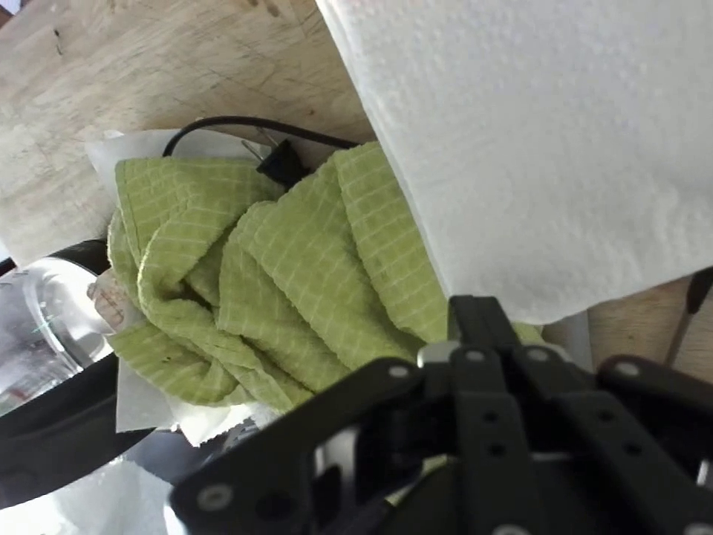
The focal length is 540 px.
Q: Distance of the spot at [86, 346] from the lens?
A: Approximately 0.516 m.
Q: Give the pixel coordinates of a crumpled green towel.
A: [298, 275]
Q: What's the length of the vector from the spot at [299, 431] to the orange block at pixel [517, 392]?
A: Not in the image.
